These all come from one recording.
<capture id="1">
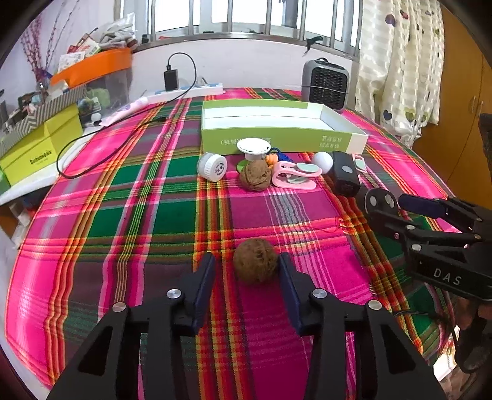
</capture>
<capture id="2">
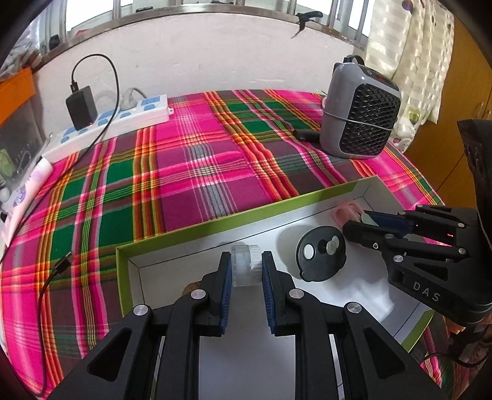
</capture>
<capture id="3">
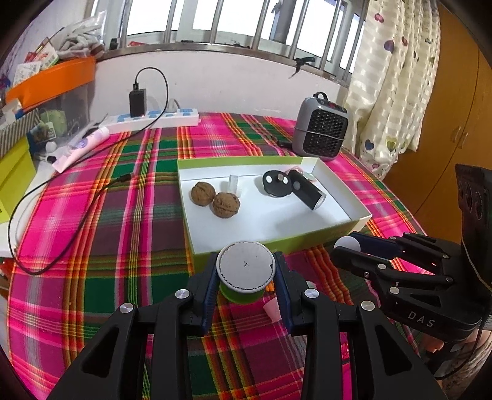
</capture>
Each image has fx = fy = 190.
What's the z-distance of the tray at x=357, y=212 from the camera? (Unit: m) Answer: 0.250 meters
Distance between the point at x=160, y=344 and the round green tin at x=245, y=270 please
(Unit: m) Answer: 0.062 meters
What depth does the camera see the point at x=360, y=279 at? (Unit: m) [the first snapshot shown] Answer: 0.117 meters
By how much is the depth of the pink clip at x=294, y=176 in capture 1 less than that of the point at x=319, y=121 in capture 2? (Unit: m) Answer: 0.121 meters
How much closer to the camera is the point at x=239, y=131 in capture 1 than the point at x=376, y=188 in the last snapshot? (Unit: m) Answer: 0.168 meters
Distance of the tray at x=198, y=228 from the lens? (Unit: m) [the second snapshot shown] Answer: 0.116 meters
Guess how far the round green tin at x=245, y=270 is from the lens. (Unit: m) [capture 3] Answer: 0.101 meters
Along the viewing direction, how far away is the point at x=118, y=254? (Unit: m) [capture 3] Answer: 0.159 meters
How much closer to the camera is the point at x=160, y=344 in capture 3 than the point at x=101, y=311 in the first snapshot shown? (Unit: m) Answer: 0.043 meters
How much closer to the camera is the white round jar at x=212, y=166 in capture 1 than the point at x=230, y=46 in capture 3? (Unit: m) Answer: 0.245 meters
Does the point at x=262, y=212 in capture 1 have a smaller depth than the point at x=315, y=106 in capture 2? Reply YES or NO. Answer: YES
